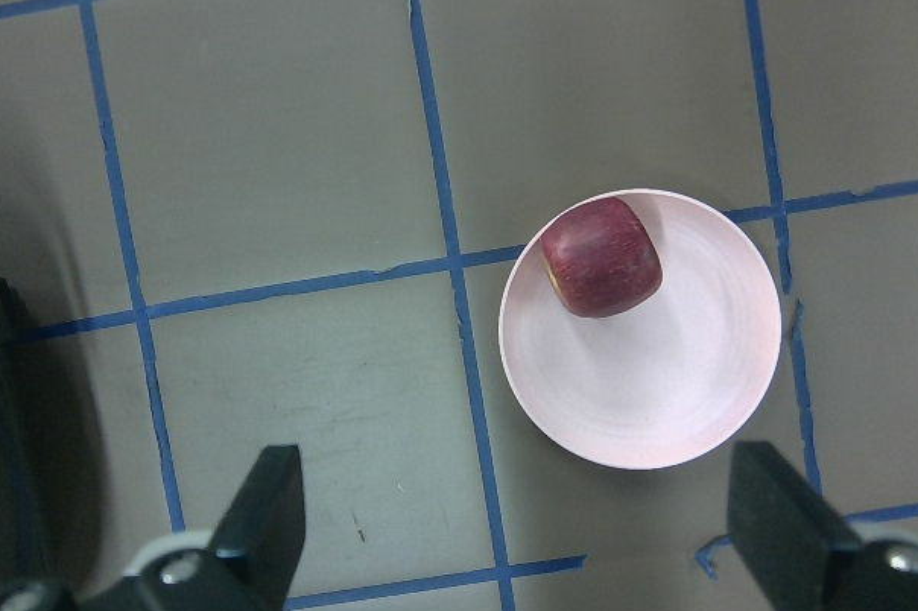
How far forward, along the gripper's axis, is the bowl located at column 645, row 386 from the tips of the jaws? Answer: 34.8 centimeters
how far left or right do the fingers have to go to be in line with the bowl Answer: Right 11.3 centimeters
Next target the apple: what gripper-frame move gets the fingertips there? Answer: Right 6.5 centimeters; up 0.4 centimeters; forward 29.1 centimeters
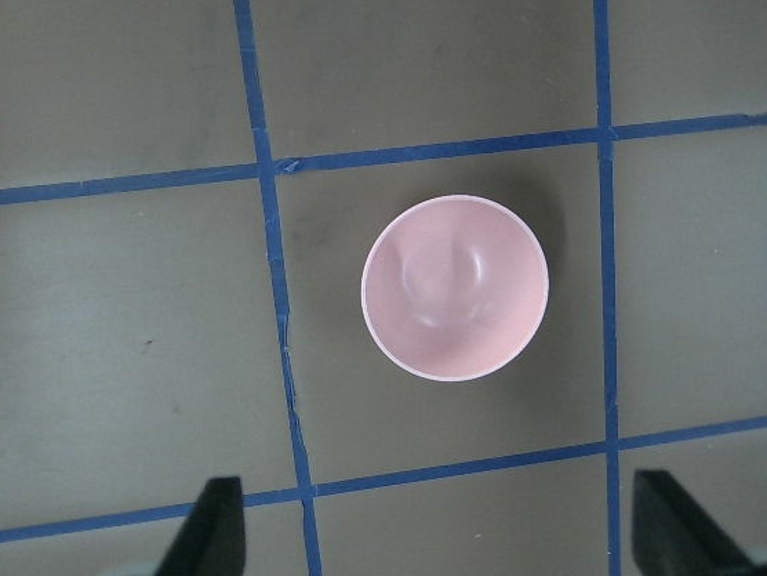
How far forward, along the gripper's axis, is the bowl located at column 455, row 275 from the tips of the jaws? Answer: 28.8 centimeters
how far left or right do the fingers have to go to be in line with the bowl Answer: Right 3.4 centimeters
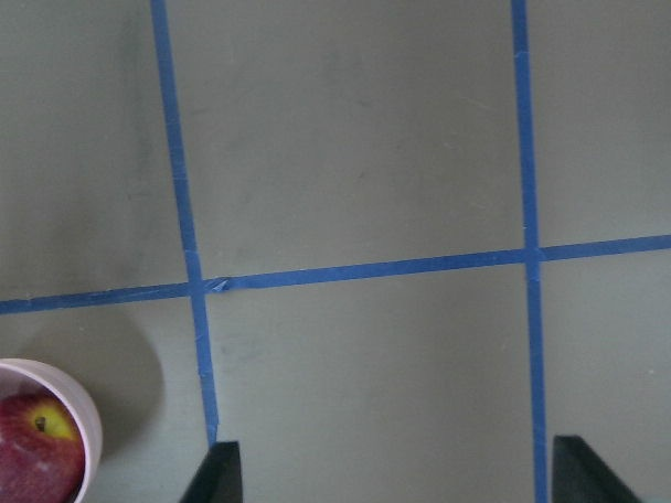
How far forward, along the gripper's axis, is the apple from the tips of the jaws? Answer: 13.7 centimeters
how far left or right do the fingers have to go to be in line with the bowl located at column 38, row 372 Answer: Left 20.8 centimeters
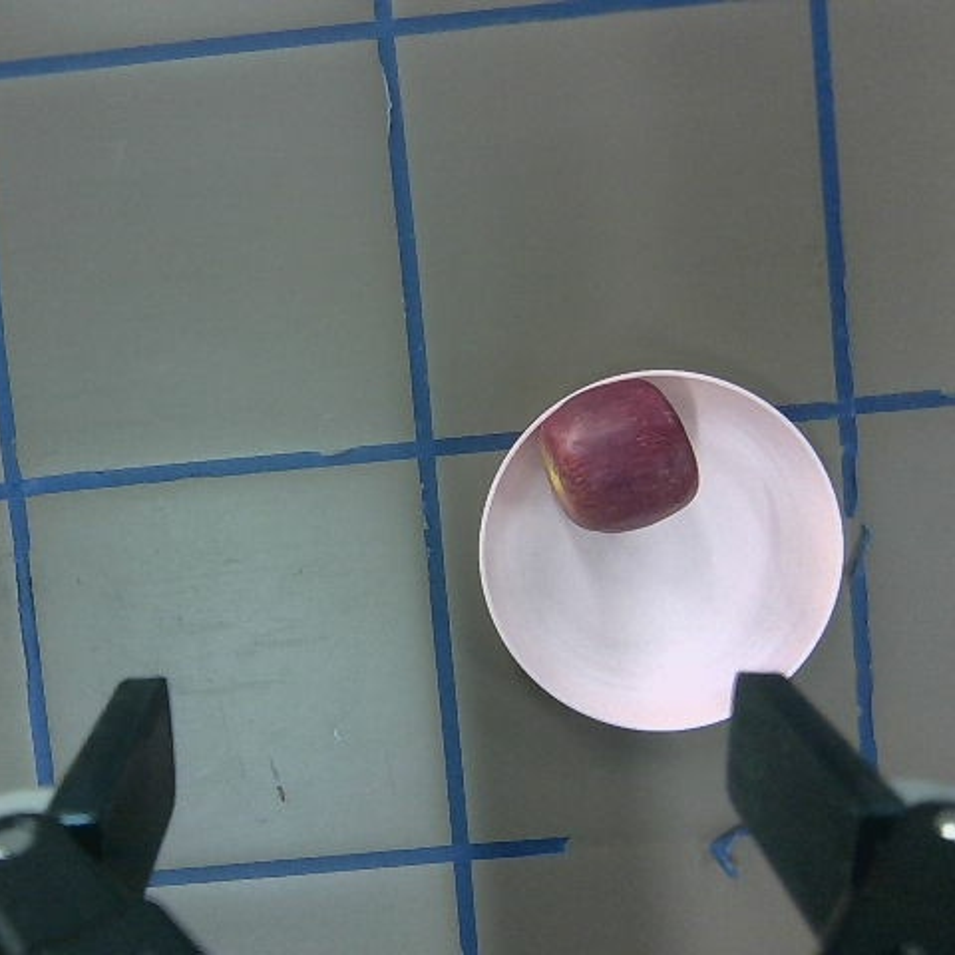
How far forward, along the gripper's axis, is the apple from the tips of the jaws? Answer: 29.5 centimeters
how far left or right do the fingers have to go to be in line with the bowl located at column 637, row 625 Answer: Right 12.5 centimeters
